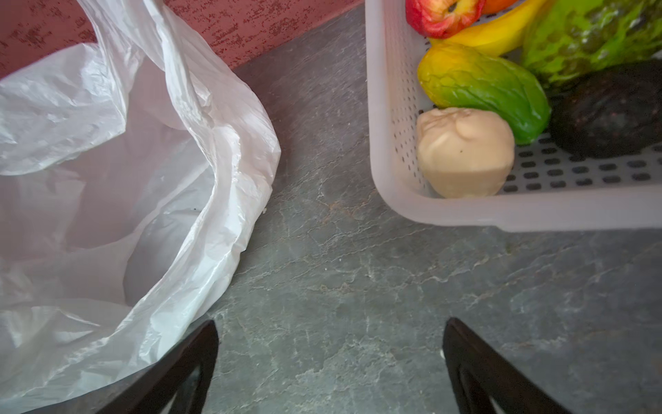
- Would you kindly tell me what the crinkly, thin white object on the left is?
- It is a plastic bag.
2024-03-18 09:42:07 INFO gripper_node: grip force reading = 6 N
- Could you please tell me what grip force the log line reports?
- The log line reports a grip force of 6 N.
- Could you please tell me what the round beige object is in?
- A white plastic basket.
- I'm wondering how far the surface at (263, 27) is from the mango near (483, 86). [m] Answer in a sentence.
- The mango near (483, 86) and the surface at (263, 27) are 0.376 metres apart.
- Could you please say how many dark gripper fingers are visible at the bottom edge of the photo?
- Two dark gripper fingers are visible.
